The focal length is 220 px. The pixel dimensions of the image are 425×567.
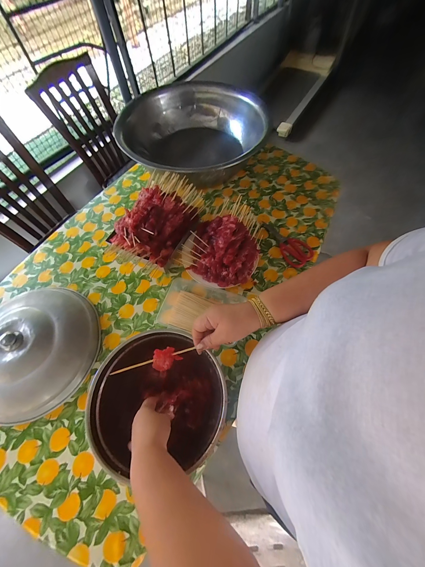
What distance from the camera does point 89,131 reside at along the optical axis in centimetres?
123.7

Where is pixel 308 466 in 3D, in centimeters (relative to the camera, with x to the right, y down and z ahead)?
(6.8, 13.0, 15.6)

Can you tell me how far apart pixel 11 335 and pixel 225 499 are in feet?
3.806

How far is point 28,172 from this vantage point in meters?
1.069

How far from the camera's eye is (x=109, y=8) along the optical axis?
109.2cm

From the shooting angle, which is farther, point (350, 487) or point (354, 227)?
point (354, 227)

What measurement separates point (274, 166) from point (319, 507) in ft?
3.583

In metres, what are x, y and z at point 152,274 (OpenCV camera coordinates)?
(-0.198, -0.028, 0.729)

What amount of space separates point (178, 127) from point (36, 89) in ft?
2.115

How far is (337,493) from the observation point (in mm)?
139

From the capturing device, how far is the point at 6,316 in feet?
1.991

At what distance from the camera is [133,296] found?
70.1 centimetres

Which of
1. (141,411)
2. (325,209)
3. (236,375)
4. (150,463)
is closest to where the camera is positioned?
(150,463)

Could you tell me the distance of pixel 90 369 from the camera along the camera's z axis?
2.000ft

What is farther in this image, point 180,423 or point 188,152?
point 188,152

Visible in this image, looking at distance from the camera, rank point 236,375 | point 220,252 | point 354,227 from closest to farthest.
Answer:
point 236,375, point 220,252, point 354,227

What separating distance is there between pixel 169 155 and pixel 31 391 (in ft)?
3.337

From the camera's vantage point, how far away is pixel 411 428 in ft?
0.441

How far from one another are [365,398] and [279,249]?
2.147ft

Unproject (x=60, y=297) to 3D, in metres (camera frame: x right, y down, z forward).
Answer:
(-0.456, 0.042, 0.662)

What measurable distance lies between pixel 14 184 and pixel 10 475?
45.32 inches

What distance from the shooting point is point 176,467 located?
1.085ft

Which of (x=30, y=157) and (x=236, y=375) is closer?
(x=236, y=375)
